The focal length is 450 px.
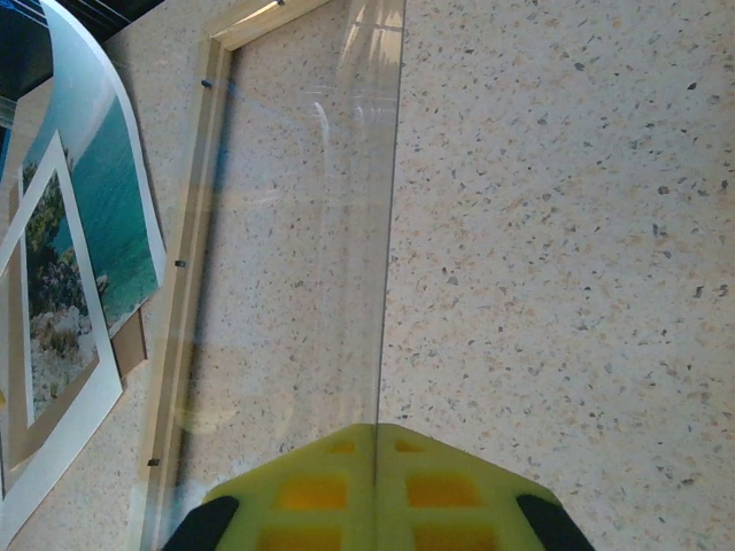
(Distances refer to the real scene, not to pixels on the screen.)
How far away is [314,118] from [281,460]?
25.3 centimetres

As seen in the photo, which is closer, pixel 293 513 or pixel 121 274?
pixel 293 513

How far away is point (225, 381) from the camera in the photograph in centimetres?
30.1

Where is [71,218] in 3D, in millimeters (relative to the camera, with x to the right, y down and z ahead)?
(-334, -69, 500)

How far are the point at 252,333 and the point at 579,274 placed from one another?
0.652 feet

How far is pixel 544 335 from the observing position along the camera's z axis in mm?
184

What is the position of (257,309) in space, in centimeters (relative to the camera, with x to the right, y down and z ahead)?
(-7.2, 1.9, 29.2)

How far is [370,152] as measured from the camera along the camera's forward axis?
255mm

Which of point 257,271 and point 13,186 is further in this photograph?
point 13,186

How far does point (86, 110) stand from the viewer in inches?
20.40

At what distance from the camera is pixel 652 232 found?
0.545 feet

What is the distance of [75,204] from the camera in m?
0.500

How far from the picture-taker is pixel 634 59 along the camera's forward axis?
17.9 centimetres

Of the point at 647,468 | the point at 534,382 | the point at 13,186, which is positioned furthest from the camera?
the point at 13,186

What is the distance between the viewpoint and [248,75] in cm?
34.0

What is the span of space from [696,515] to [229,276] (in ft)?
0.913

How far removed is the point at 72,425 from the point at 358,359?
1.137 ft

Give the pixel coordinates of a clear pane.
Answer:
(300, 230)
